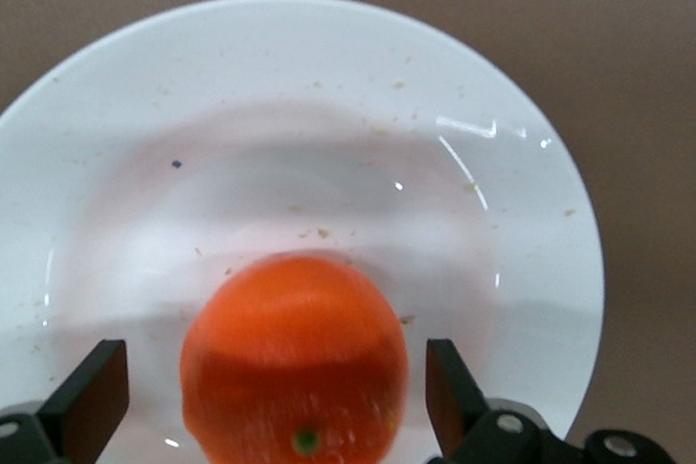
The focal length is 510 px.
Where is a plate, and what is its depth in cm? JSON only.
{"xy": [255, 101], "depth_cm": 16.7}
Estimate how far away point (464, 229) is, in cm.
19.2
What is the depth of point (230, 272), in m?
0.188
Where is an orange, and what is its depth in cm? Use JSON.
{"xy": [297, 364], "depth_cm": 13.9}
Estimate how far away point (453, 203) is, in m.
0.189
